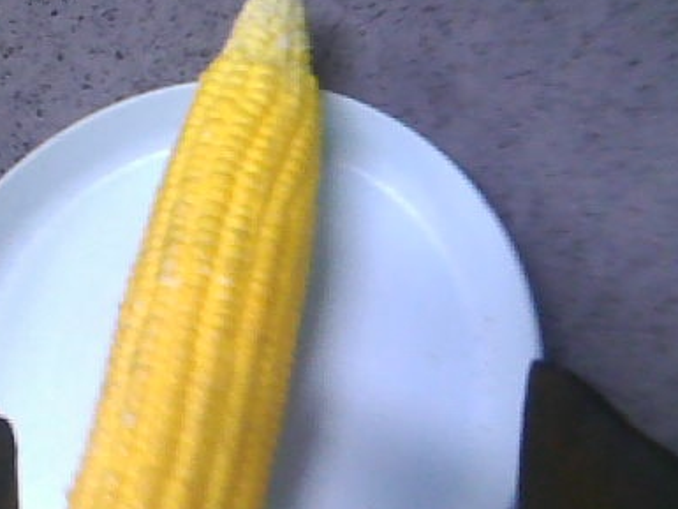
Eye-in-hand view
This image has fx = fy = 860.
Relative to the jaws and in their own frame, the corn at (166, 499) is 2.5 cm to the left, 6.2 cm down and 7.1 cm forward.
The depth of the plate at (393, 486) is 24.1 cm.
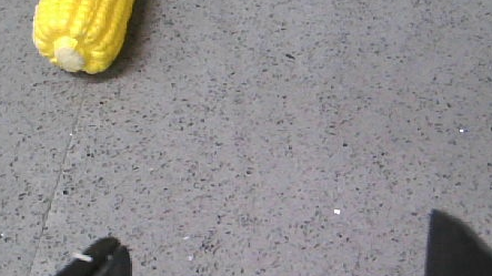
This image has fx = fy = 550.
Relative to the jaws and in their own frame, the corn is 10.9 cm to the left, 2.2 cm up and 20.9 cm forward.
